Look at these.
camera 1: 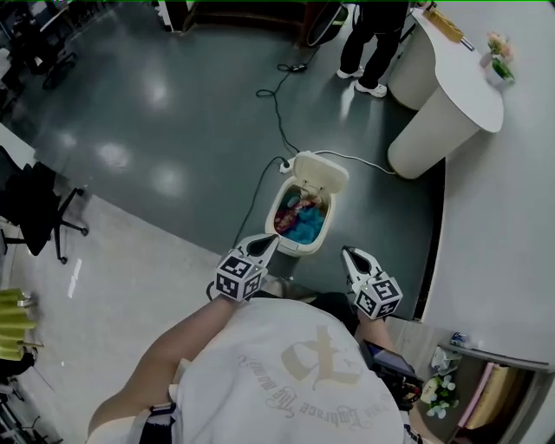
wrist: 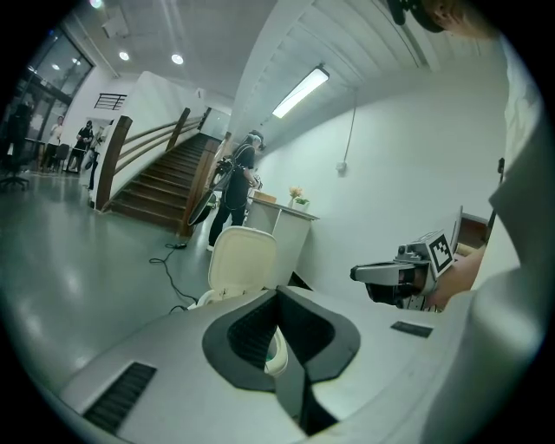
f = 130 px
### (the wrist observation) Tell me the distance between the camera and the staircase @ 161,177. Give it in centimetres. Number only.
213.4

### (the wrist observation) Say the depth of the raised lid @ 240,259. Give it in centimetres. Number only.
40.1

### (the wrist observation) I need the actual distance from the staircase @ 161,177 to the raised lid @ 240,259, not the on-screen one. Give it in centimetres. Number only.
308.0

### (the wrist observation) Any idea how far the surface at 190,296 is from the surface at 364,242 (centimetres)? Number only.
137.5

